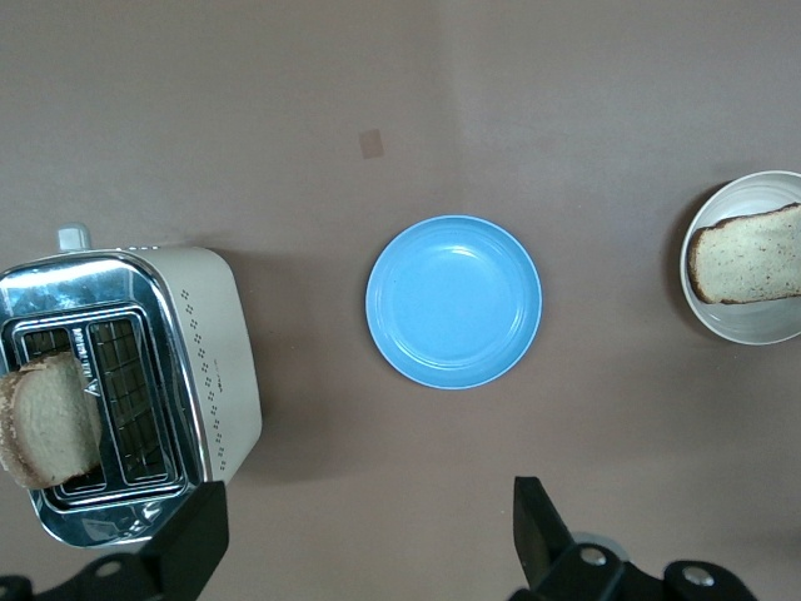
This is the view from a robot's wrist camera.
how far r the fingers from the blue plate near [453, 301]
Approximately 409 millimeters.
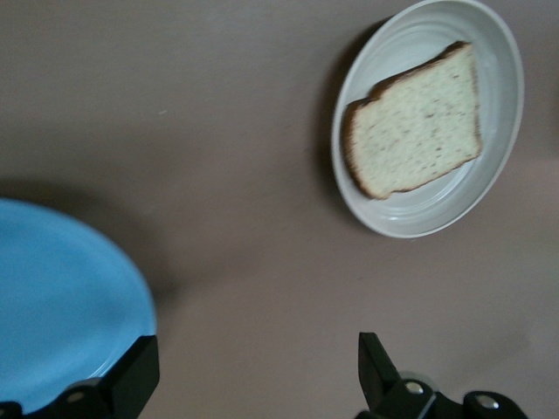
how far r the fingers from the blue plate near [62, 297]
Approximately 163 millimeters.
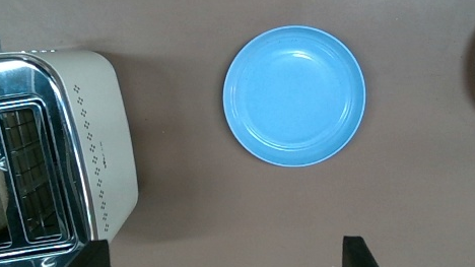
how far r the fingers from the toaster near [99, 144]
Approximately 325 millimeters.
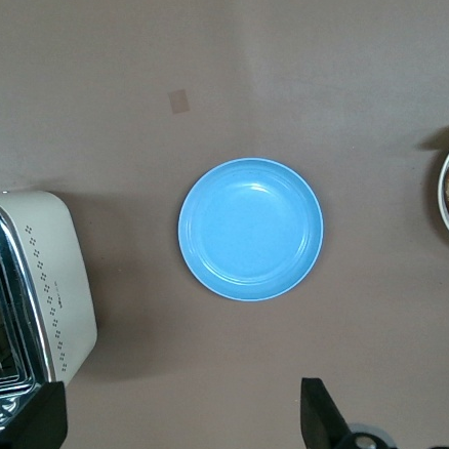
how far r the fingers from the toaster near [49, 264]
Approximately 328 millimeters.
